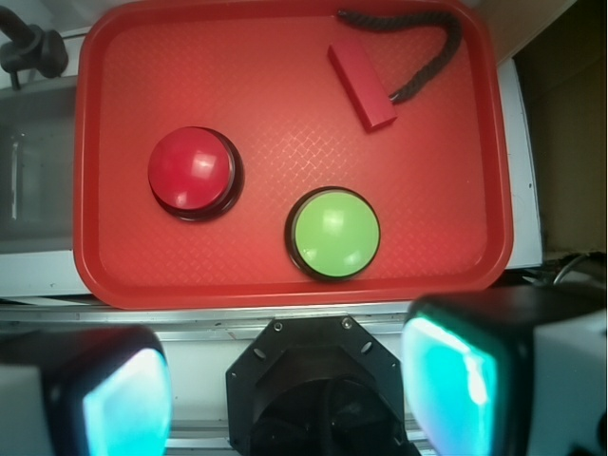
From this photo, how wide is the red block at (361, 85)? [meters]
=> 0.033
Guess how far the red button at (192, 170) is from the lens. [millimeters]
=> 263
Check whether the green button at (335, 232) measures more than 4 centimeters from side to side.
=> Yes
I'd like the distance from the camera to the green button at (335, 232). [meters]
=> 0.262
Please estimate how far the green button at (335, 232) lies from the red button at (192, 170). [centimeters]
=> 13.1
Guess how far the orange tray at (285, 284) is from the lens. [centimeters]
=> 29.3
